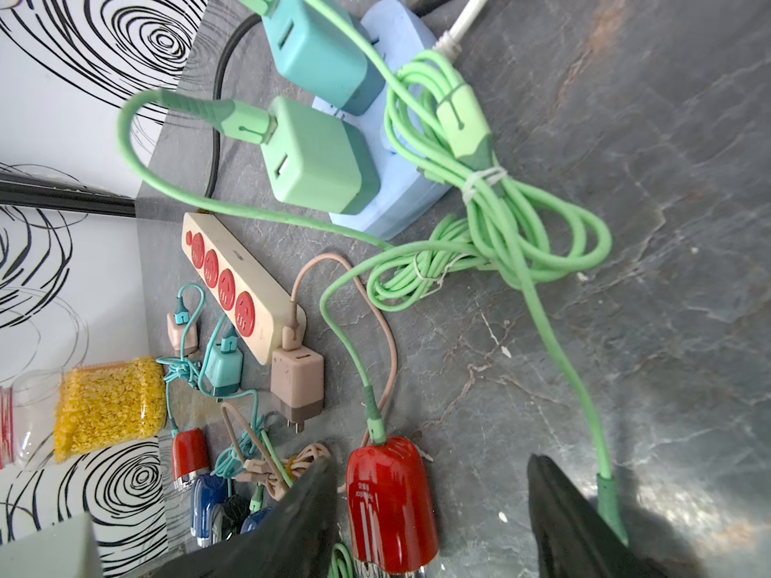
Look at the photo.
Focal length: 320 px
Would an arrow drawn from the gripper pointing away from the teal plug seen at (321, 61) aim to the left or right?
Right.

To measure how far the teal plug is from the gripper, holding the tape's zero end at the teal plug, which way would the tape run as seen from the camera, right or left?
Right.

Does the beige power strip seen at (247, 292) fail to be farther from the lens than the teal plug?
No.

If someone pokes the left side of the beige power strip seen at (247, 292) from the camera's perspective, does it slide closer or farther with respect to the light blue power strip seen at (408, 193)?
Closer.

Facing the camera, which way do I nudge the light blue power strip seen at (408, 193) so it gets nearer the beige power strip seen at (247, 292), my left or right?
Right.

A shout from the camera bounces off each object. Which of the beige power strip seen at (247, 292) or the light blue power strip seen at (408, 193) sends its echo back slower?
The beige power strip.

